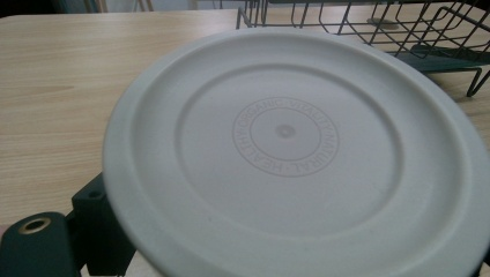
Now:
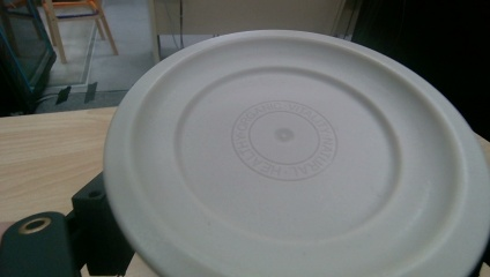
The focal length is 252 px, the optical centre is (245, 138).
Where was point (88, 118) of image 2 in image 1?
[161, 16]
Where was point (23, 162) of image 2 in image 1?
[115, 37]
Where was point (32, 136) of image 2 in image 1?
[118, 24]
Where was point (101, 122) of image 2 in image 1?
[173, 19]
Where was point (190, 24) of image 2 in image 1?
out of view
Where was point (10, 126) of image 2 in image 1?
[99, 18]
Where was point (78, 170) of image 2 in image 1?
[161, 43]
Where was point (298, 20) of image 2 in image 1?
out of view
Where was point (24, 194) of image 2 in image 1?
[121, 54]
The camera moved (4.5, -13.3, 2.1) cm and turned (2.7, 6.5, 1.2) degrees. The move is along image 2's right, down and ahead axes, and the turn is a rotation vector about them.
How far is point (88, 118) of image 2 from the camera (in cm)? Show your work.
Match in image 1: (161, 16)
Lens distortion: small
With the camera's turn undone = (161, 16) rotated by (-2.7, -6.5, -1.2) degrees = (128, 27)
Shift in y = 27 − 118 = -91 px
Pixels from centre = 27 − 138 = -111 px
Depth = (focal length × move down − pixels from centre × move ahead) ÷ shift = (252 × (-13.3) − (-111) × 2.1) ÷ (-91) = (-3351.6 − (-233.1)) ÷ (-91) = -3118.5 ÷ (-91) = 34.3 cm
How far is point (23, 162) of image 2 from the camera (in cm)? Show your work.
Match in image 1: (115, 37)
Lens distortion: small
With the camera's turn undone = (115, 37) rotated by (-2.7, -6.5, -1.2) degrees = (77, 47)
Shift in y = 47 − 162 = -115 px
Pixels from centre = 47 − 138 = -91 px
Depth = (focal length × move down − pixels from centre × move ahead) ÷ shift = (252 × (-13.3) − (-91) × 2.1) ÷ (-115) = (-3351.6 − (-191.1)) ÷ (-115) = -3160.5 ÷ (-115) = 27.5 cm
